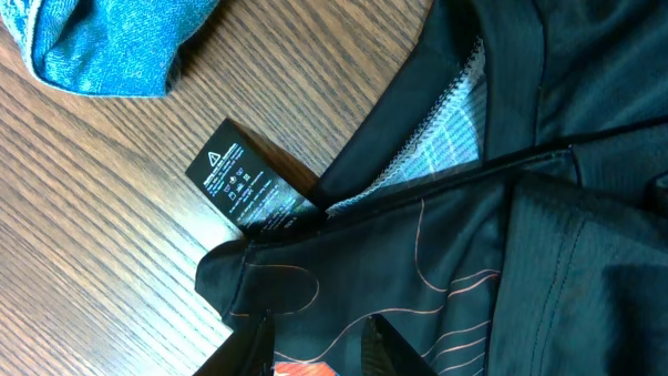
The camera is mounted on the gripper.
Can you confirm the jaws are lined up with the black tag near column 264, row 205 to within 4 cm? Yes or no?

yes

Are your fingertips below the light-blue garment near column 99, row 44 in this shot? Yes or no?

yes

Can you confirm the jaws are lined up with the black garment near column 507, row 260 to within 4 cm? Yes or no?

no

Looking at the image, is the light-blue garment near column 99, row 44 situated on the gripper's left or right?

left

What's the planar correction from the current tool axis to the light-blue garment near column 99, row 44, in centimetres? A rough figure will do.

left by 7 cm, then up by 7 cm

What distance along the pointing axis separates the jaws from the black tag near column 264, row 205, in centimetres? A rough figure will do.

approximately 5 cm

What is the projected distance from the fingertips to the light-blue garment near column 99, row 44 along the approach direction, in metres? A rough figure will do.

approximately 0.06 m

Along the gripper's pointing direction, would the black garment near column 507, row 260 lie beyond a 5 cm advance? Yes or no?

no

